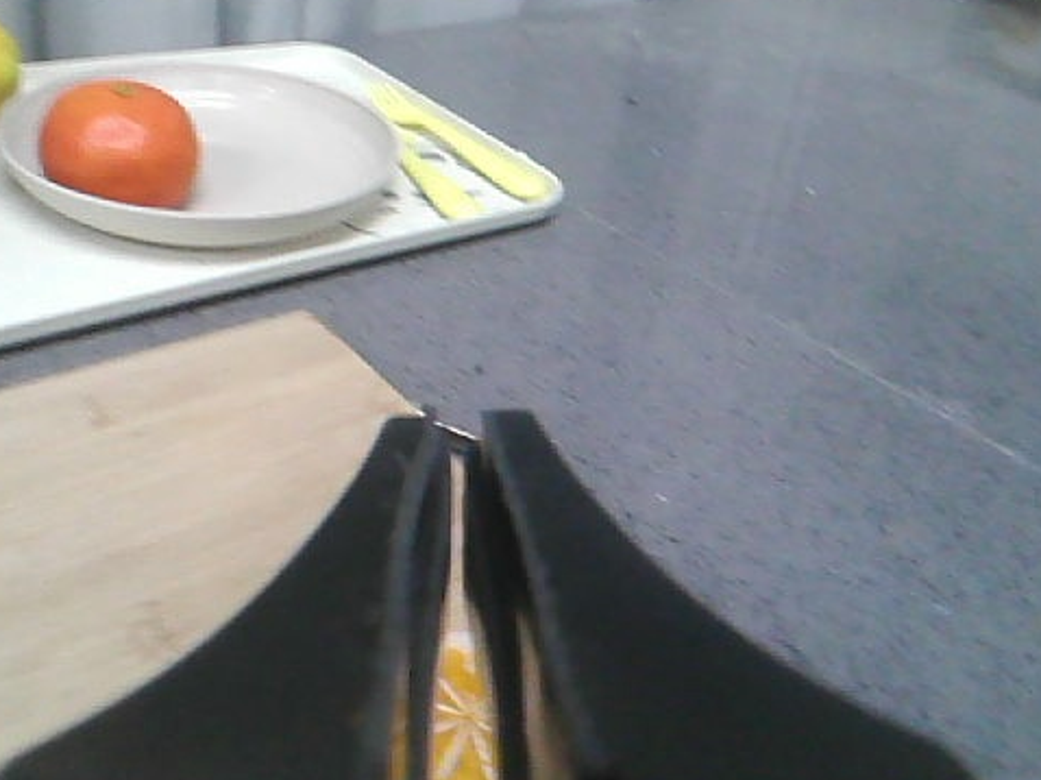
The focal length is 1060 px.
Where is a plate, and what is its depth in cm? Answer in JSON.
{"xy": [299, 155], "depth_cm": 60.5}
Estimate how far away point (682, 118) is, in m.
0.752
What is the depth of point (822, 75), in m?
0.887
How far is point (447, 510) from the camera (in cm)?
11.8
